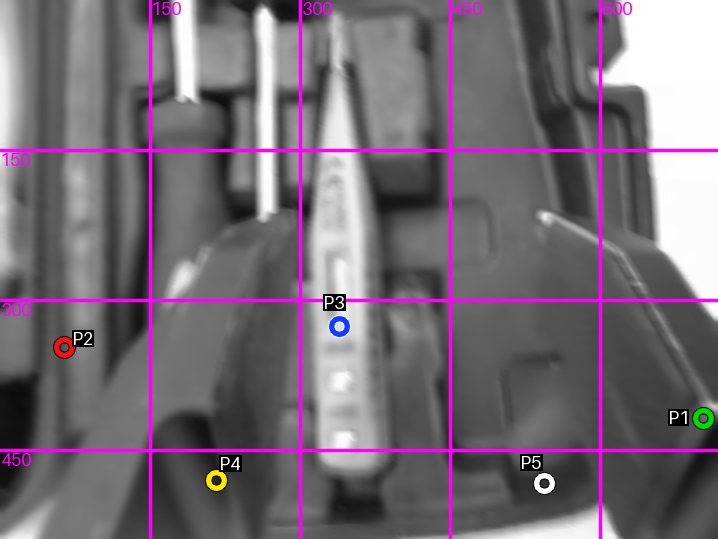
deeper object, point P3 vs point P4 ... Point P3
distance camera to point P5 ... 14.9cm
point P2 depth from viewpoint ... 15.4cm
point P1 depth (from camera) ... 5.6cm
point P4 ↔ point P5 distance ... 11.0cm
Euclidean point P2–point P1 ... 14.7cm
